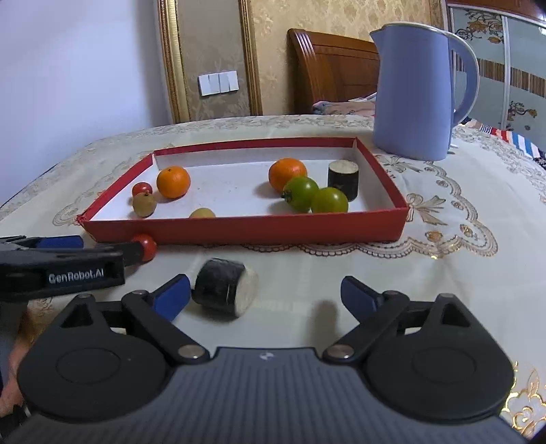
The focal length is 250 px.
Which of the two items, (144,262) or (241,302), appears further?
(144,262)

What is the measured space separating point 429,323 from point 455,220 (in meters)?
0.217

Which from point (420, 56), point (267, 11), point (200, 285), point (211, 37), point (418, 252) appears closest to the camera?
point (200, 285)

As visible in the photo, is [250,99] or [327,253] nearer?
[327,253]

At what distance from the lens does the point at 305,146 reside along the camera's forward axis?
35.1cm

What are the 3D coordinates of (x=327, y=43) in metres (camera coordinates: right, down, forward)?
(0.332, -0.941, 1.119)

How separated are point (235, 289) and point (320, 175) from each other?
0.215m

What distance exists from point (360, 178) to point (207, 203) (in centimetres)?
18.9

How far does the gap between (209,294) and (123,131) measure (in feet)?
3.366

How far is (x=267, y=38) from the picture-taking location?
1.008 m

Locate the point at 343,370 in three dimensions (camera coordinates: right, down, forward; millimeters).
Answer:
(18, 36, 50)

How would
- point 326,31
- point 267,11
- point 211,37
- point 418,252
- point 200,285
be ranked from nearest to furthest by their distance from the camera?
point 200,285
point 418,252
point 211,37
point 267,11
point 326,31

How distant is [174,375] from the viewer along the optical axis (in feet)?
0.153

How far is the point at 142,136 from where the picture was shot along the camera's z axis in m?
0.656

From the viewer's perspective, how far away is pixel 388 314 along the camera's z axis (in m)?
0.073

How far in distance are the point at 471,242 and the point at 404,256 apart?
8.3 cm

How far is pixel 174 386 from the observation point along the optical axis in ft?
0.142

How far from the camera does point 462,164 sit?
335 millimetres

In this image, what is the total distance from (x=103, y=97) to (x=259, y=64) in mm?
717

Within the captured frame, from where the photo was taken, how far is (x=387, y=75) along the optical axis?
13.50 inches

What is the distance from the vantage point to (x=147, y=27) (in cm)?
74.6

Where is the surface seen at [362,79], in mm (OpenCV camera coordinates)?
(583, -839, 1303)

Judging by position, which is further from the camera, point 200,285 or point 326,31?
point 326,31
